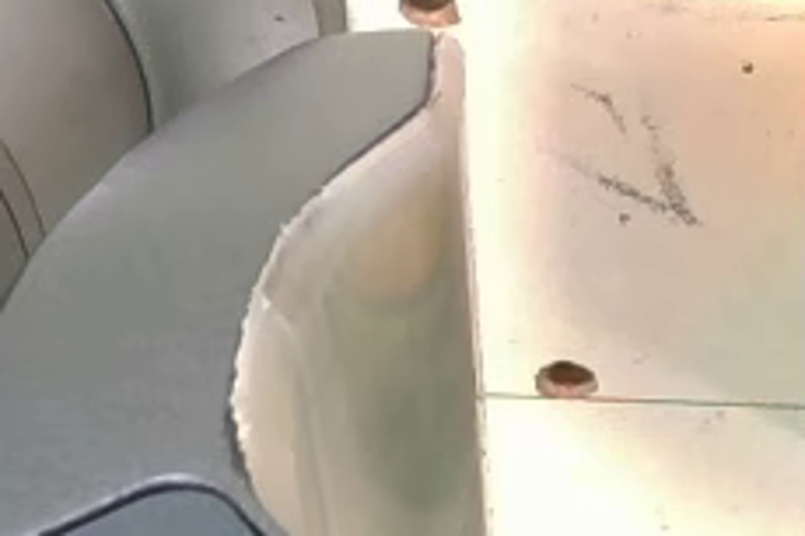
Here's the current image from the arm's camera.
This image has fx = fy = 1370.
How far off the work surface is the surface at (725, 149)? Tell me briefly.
Measured up from the work surface, the surface at (725, 149) is at 0.0 cm.

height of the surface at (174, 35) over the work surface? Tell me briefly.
The surface at (174, 35) is 2.1 cm above the work surface.

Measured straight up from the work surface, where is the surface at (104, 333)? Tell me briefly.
Measured up from the work surface, the surface at (104, 333) is at 10.8 cm.

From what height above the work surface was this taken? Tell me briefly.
The camera is 16.8 cm above the work surface.

